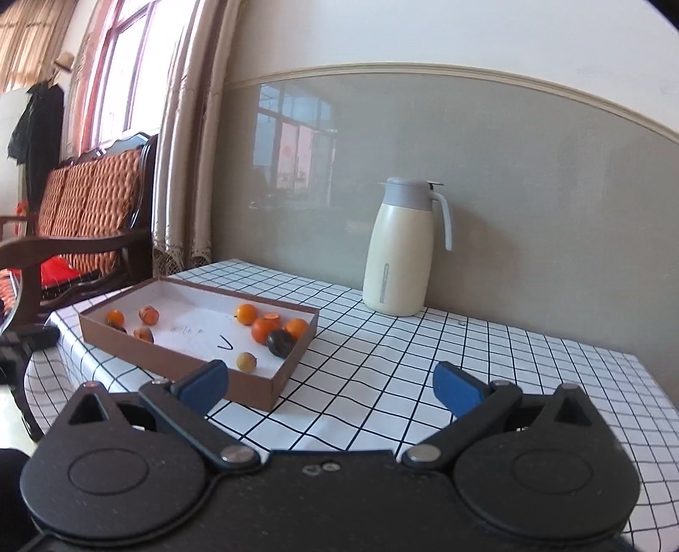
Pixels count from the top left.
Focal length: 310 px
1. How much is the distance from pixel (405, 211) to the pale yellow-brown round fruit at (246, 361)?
15.5 inches
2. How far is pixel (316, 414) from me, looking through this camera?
13.2 inches
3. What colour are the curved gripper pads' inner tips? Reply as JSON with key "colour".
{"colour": "blue"}
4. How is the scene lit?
Bright daylight from a window
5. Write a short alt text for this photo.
A robot gripper faces a table with a checked cloth, a tall jug and a shallow box of fruit.
